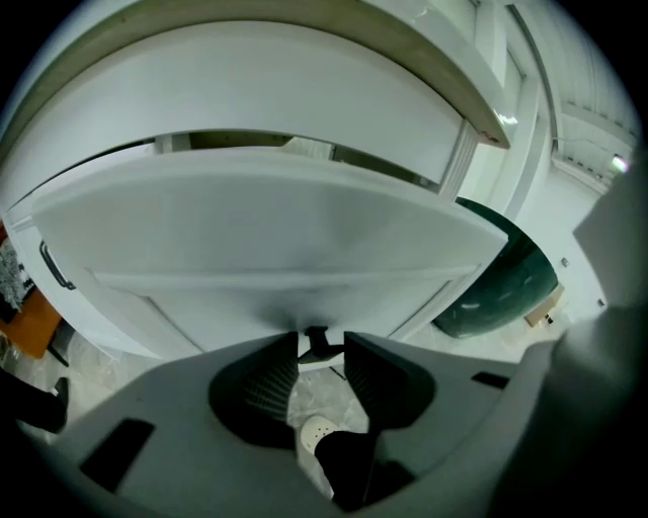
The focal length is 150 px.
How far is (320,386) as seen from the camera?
46.7 cm

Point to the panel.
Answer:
[264,234]

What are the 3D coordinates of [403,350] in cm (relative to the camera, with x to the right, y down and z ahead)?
(4.0, 4.6, 6.6)

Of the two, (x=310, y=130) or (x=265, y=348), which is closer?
(x=265, y=348)

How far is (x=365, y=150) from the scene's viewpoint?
118mm

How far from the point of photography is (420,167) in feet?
0.447

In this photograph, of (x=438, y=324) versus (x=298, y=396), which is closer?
(x=298, y=396)

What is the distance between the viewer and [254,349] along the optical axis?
0.227ft

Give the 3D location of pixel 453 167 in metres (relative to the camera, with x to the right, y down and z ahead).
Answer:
(0.159, -0.116, 0.138)

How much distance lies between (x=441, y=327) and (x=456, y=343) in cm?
16.2

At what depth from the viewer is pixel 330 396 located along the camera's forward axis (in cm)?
45.2

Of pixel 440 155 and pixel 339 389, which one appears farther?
pixel 339 389

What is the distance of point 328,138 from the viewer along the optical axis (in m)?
0.106

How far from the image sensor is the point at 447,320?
0.664 m

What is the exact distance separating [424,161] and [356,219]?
14.5 centimetres

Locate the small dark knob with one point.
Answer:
[316,337]

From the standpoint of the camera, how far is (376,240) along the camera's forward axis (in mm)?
79

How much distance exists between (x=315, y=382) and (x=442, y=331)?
30.11 inches

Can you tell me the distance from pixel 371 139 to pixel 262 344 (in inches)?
6.98
